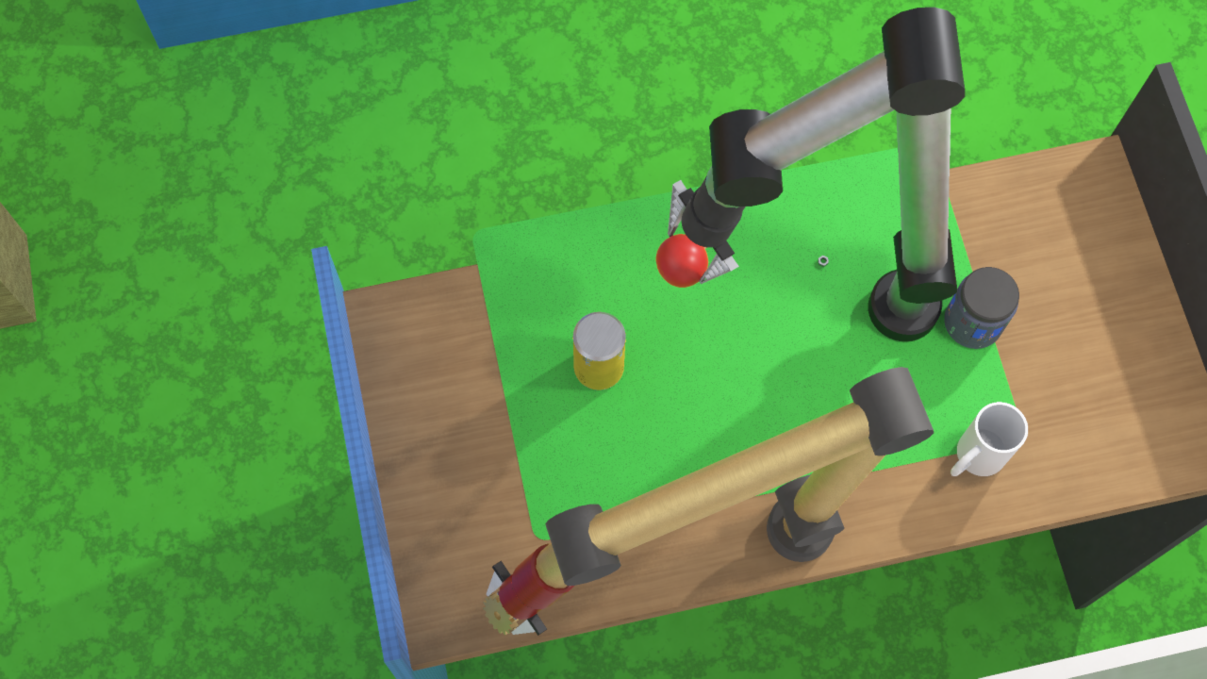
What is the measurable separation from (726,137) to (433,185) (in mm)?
1534

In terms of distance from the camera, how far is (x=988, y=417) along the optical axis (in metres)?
2.09

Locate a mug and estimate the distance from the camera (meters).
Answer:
[997, 433], 2.130 meters

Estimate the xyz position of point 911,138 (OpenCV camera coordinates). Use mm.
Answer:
(314, -205, 1673)

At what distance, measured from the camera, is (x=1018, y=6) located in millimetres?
3304

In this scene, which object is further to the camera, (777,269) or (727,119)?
(777,269)

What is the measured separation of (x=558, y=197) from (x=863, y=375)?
3.670ft

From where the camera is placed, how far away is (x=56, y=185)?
3.15m

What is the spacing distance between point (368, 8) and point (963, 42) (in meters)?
1.19

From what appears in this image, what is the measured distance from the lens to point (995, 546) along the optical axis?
9.575 feet

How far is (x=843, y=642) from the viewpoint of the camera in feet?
9.37

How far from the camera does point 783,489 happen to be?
198.9cm

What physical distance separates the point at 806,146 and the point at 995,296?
0.55 meters

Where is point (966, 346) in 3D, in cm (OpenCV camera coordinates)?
(48.1, 0.9, 217.4)

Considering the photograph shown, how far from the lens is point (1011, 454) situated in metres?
2.04

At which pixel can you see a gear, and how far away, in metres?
(499,615), 1.978 metres

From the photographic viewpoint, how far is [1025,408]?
2.15 metres

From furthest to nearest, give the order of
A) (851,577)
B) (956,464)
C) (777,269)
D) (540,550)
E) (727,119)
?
(851,577), (777,269), (956,464), (540,550), (727,119)

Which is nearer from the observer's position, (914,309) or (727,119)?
(727,119)
